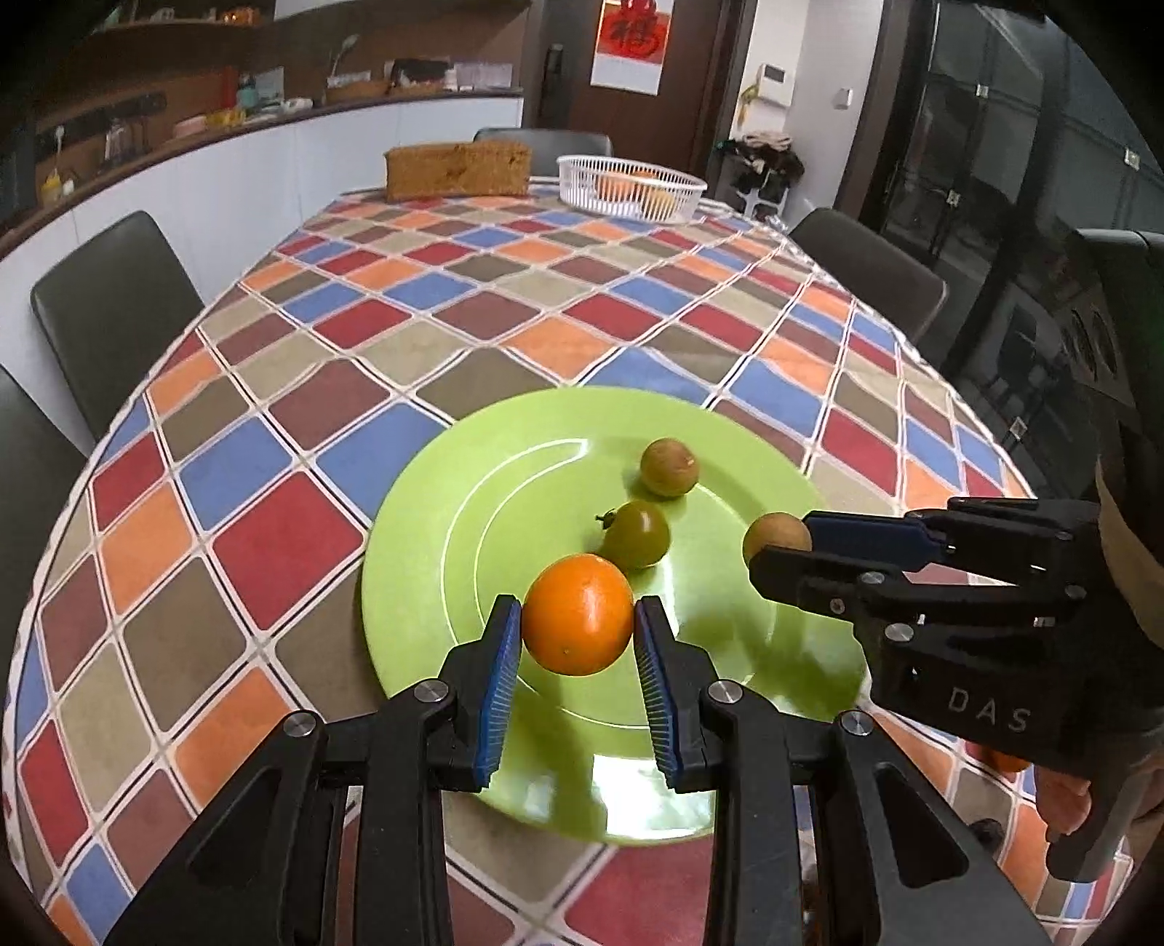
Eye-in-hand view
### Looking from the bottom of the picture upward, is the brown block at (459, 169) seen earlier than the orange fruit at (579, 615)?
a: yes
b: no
b

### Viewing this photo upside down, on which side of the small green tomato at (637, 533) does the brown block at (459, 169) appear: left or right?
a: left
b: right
b

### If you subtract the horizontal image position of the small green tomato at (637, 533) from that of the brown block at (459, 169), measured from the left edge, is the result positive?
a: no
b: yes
a

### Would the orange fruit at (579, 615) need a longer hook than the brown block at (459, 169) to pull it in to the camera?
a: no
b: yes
a

